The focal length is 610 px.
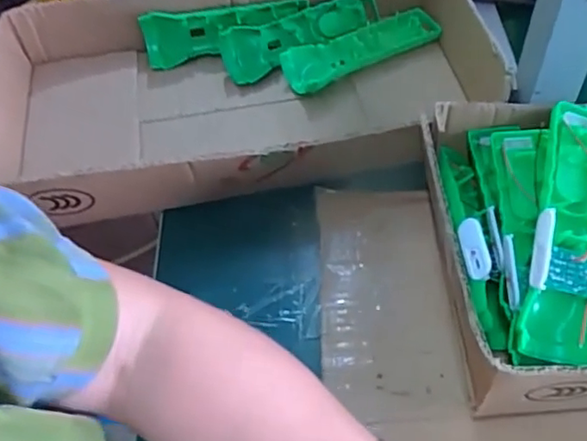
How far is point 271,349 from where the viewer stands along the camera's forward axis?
12.73 inches

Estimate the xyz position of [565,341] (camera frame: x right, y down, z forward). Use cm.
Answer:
(16.8, 7.5, 35.5)

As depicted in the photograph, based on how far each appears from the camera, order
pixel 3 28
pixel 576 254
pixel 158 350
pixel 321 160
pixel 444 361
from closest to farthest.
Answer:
pixel 158 350
pixel 576 254
pixel 444 361
pixel 321 160
pixel 3 28

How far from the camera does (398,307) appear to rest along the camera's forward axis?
0.451m

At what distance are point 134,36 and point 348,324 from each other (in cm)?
36.3

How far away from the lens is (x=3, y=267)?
0.825 ft

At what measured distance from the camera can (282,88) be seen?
0.591m

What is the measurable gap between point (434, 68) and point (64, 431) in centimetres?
46.8

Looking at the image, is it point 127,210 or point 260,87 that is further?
point 260,87

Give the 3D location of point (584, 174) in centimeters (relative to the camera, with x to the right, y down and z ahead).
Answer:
(18.6, -2.9, 36.5)

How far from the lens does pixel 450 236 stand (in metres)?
0.391

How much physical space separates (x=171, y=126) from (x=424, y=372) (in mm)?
328

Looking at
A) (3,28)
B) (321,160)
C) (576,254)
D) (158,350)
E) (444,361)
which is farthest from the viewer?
(3,28)

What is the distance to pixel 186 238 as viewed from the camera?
517 mm

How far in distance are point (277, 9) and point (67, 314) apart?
1.394ft

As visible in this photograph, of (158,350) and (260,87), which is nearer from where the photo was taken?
(158,350)

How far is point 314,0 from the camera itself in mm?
612

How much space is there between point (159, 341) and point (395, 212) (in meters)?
0.250

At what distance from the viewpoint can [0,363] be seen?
0.247m

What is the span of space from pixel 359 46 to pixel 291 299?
266 millimetres

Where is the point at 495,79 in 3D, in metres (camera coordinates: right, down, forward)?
(0.223, -0.155, 0.643)

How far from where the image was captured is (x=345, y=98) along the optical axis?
0.569m

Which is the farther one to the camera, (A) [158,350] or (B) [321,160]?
(B) [321,160]
